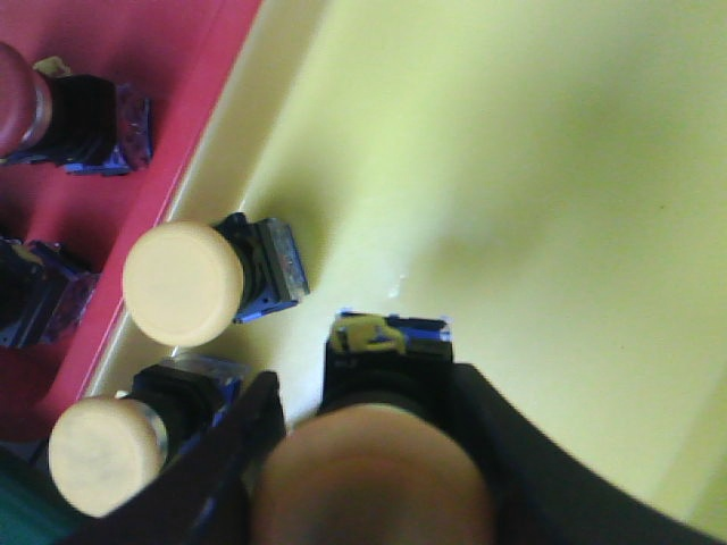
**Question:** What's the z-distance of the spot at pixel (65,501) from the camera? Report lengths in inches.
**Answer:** 8in.

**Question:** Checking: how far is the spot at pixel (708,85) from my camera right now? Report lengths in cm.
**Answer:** 21cm.

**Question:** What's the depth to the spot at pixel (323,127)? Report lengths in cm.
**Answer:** 24cm.

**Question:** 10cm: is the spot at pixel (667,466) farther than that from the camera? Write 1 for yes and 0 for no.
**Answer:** 1

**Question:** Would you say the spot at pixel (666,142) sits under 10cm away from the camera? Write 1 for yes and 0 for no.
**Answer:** 0

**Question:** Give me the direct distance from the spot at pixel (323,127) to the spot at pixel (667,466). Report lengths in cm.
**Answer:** 19cm.

